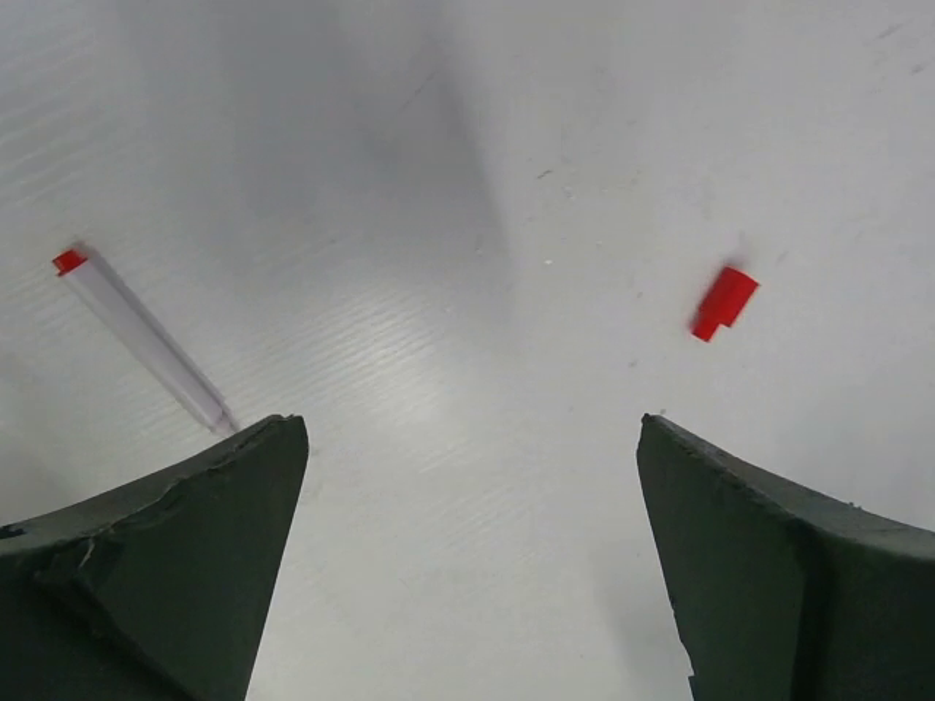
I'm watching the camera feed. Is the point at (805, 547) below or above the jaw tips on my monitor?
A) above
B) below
B
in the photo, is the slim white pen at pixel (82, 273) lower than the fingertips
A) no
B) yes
A
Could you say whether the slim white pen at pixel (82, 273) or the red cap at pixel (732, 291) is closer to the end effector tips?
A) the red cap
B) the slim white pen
B
